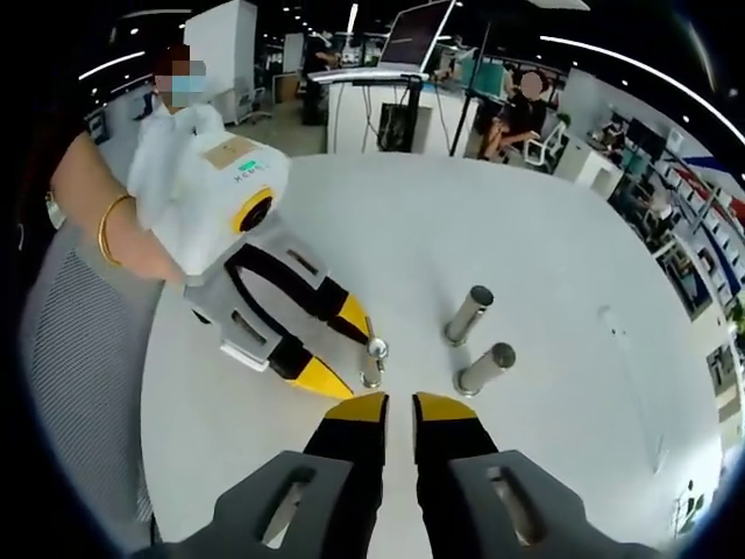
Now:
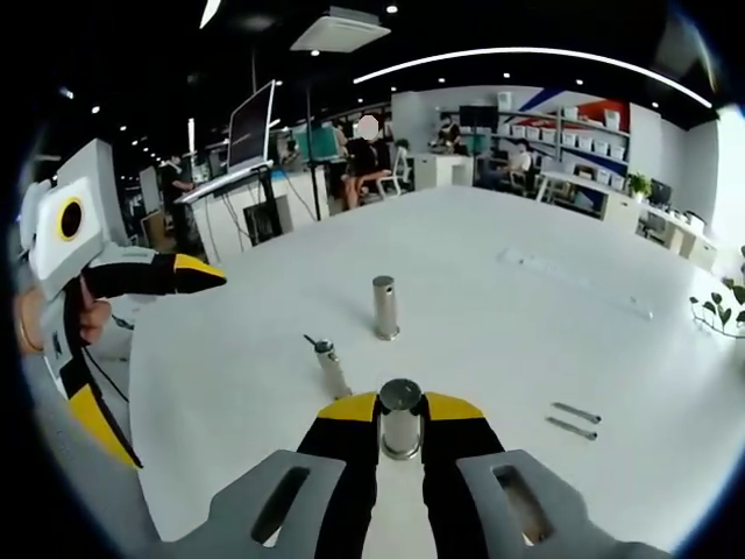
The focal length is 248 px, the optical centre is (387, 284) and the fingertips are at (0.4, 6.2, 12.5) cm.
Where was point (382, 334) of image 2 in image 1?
[450, 337]
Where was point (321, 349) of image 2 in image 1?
[372, 354]
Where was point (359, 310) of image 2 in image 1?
[443, 299]
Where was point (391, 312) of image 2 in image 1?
[471, 330]
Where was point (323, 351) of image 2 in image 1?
[372, 355]
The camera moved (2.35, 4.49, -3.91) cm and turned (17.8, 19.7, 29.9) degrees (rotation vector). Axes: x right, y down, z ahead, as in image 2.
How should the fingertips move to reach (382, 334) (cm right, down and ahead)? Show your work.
In image 1: (450, 337)
Lens distortion: small
Corrected for the turn = (450, 337) rotated by (-17.8, -19.7, -29.9) degrees = (408, 398)
Parallax in y = 398 - 334 = 64 px
Pixels from centre = 398 - 284 = 114 px
Depth = (focal length * move down - pixels from centre * move ahead) / parallax = (248 * 4.49 - 114 * (-3.91)) / 64 = (1113.52 - (-445.74)) / 64 = 1559.26 / 64 = 24.4 cm
Right of the camera = (x - centre x) * depth / focal length = (382 - 387) * 24.4 / 248 = -0.5 cm
Down from the camera = (y - centre y) * depth / focal length = (334 - 284) * 24.4 / 248 = 4.9 cm
From the fingertips = (right, down, depth) - fingertips = (-0.5, 4.9, 24.4) - (0.4, 6.2, 12.5) = (-0.9, -1.3, 11.9) cm
Is that point where the fingertips would close? no
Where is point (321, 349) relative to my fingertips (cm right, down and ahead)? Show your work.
In image 1: (372, 354)
Lens distortion: small
Corrected for the turn = (372, 354) rotated by (-17.8, -19.7, -29.9) degrees = (345, 475)
Parallax in y = 475 - 349 = 126 px
Pixels from centre = 475 - 284 = 191 px
Depth = (focal length * move down - pixels from centre * move ahead) / parallax = (248 * 4.49 - 191 * (-3.91)) / 126 = (1113.52 - (-746.81)) / 126 = 1860.33 / 126 = 14.8 cm
Right of the camera ≈ -4.1 cm
Down from the camera ≈ 4.1 cm
From the fingertips = (right, down, depth) - fingertips = (-4.1, 4.1, 14.8) - (0.4, 6.2, 12.5) = (-4.5, -2.1, 2.3) cm
Is that point where the fingertips would close? no
